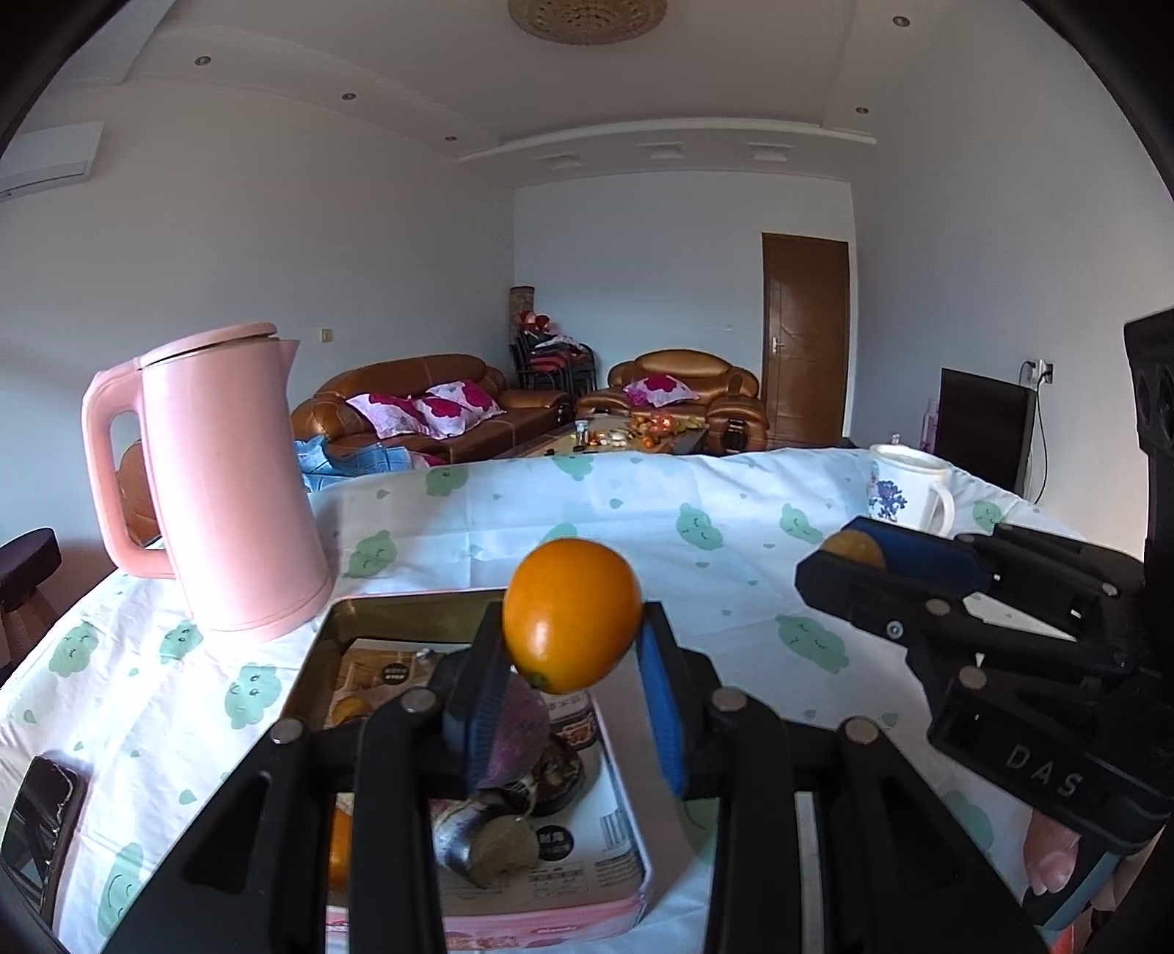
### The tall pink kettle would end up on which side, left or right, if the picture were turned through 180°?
right

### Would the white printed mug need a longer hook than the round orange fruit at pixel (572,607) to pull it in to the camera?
yes

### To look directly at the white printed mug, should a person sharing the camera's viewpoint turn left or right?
right

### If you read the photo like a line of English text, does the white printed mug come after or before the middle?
after

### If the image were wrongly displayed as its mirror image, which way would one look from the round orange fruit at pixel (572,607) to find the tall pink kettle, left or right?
right

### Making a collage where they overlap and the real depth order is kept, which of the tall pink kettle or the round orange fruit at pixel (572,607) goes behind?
the tall pink kettle

